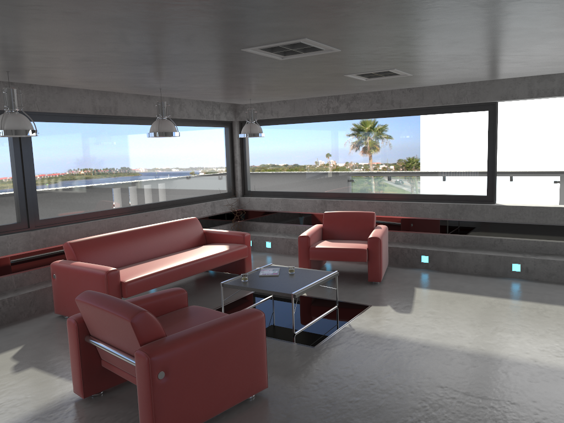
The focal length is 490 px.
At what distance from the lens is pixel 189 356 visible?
10.5 ft

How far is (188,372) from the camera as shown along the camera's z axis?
321 cm

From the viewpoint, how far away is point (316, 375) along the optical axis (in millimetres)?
4071

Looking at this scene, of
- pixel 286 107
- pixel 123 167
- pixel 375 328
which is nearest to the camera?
pixel 375 328

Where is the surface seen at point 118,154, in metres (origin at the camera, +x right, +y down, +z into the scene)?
(-2.47, -0.86, 7.39)

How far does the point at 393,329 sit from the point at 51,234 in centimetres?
446

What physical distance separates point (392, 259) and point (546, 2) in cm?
536

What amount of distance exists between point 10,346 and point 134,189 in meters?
3.25

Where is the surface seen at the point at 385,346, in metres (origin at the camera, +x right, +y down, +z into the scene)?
(0.98, 1.28, 4.62)

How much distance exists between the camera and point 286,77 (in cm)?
524

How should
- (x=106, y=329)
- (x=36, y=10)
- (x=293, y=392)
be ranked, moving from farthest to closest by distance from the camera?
(x=293, y=392) > (x=106, y=329) > (x=36, y=10)

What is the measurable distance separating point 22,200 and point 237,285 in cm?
302

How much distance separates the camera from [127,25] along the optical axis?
2894mm

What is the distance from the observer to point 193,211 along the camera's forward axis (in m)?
8.60

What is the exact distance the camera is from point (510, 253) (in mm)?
6983

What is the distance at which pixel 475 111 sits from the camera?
7.29 metres

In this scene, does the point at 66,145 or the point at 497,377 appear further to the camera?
the point at 66,145

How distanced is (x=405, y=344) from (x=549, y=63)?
123 inches

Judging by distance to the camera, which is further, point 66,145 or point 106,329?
point 66,145

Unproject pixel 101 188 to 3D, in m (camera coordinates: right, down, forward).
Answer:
(-2.64, -0.34, 7.16)

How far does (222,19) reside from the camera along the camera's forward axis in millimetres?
2820

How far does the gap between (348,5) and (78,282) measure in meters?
4.29
